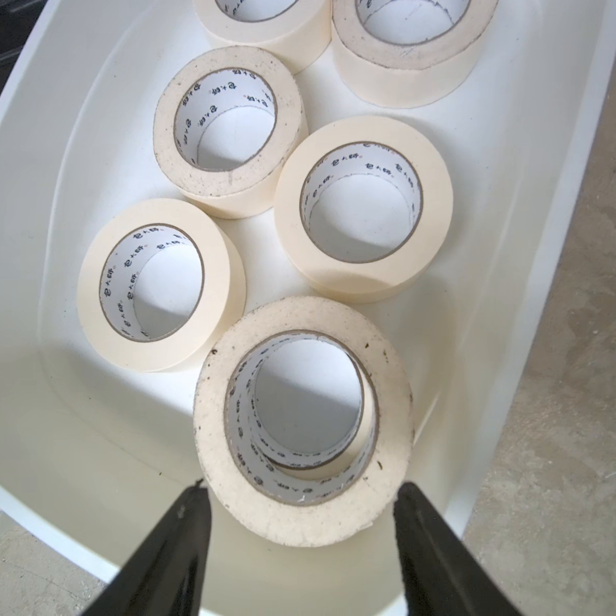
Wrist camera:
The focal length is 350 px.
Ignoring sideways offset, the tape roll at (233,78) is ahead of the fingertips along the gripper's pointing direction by 25.2 cm.
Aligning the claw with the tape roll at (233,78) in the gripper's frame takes 5.3 cm left and 11.6 cm up.
